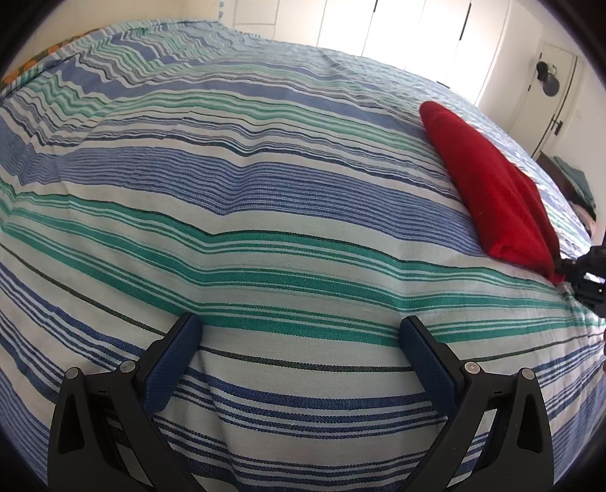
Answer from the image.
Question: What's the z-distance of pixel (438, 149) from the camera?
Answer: 0.226 metres

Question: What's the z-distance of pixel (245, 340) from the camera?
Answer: 0.087 metres

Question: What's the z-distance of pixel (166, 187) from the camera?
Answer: 0.130 metres

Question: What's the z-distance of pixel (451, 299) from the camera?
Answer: 0.110 metres

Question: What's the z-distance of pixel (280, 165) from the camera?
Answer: 0.161 metres

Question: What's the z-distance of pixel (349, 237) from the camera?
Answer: 0.125 metres

